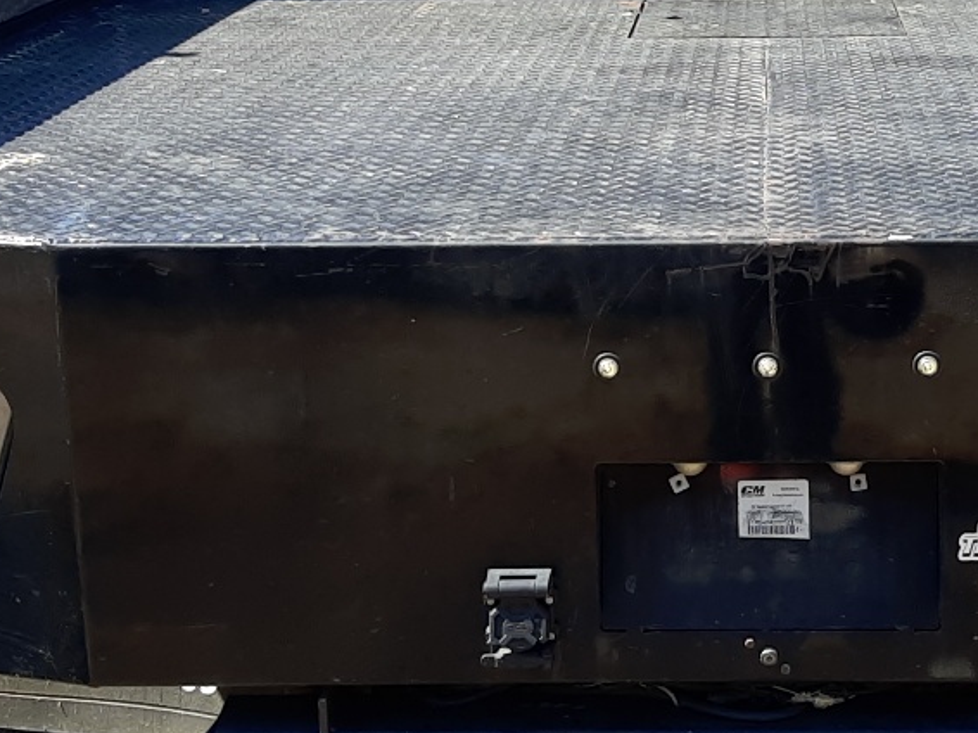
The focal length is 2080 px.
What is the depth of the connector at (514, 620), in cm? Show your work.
Endpoints: (518, 567), (518, 657)
Actual size ~ 8.7 cm
Size in the image = 657 - 567 = 90 px
Distance = focal length * actual size / size in the image = 2080 * 8.7 / 90 = 201.1 cm
